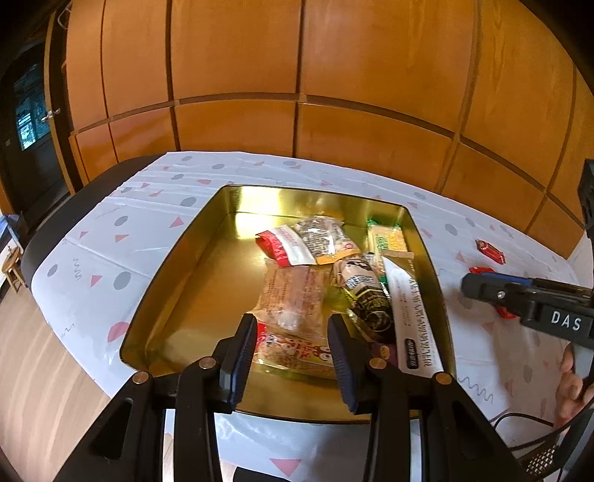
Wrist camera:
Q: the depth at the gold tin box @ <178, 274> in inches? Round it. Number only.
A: 9
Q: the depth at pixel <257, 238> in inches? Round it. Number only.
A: 12
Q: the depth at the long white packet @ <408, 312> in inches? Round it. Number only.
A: 8
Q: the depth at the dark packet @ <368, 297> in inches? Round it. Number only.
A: 8
